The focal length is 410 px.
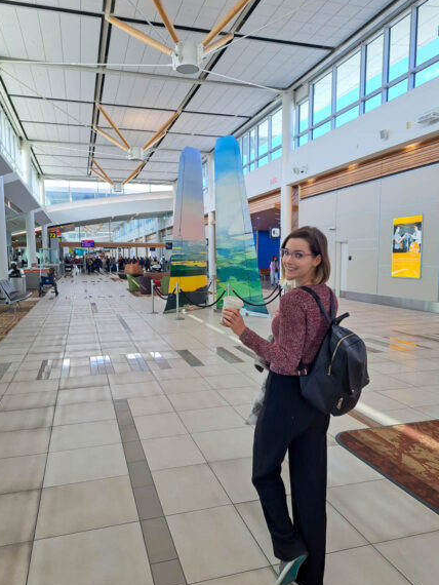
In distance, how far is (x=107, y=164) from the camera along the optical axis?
108 feet

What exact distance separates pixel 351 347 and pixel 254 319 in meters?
9.41

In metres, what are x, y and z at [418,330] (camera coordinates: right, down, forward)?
(4.52, 0.87, 9.41)

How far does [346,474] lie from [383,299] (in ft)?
40.8

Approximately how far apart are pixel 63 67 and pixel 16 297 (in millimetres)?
9398

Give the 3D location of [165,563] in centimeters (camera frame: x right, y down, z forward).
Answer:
(-29, 146, 222)

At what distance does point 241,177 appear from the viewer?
38.3 feet

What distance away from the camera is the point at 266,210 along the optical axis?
23.7 m

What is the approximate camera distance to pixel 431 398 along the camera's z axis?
4925 millimetres

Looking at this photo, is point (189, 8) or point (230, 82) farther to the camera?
point (230, 82)

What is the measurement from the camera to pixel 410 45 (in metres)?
12.5

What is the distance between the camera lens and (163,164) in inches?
1292

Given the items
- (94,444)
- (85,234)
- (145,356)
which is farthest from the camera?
(85,234)

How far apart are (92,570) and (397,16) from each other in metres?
16.0

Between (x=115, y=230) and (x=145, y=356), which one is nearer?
(x=145, y=356)

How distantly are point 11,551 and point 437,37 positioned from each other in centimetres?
1470

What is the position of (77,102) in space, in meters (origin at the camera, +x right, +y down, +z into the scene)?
(-6.86, -9.18, 20.13)

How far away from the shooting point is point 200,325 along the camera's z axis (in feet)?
33.7

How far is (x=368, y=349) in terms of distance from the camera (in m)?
7.51

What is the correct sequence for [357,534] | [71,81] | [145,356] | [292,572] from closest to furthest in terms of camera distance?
[292,572]
[357,534]
[145,356]
[71,81]

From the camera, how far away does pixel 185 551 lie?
2.31 metres

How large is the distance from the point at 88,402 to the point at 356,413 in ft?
9.85

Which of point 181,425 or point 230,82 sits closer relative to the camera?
point 181,425
